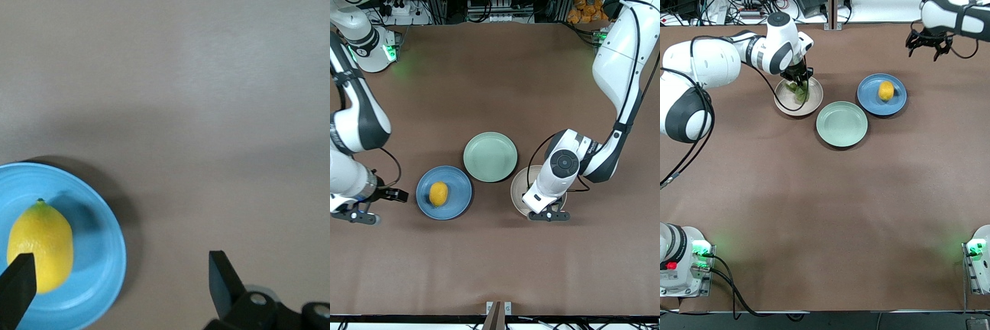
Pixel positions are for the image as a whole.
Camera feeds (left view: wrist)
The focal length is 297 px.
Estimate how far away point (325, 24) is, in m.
0.276
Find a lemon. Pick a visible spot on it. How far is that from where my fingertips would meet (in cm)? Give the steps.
Where the fingertips would meet: pixel (122, 255), depth: about 16.4 cm
Lemon: pixel (42, 244), depth: about 26.6 cm
Ahead = object depth - fingertip depth = 26.6 - 16.4 = 10.2 cm
Right of the fingertips: about -7.9 cm
Down from the fingertips: about 2.8 cm
Total distance = sqrt(ahead^2 + right^2 + down^2) = sqrt(10.2^2 + (-7.9)^2 + 2.8^2) = 13.2 cm
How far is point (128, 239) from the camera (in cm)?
32.6
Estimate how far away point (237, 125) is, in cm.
29.8
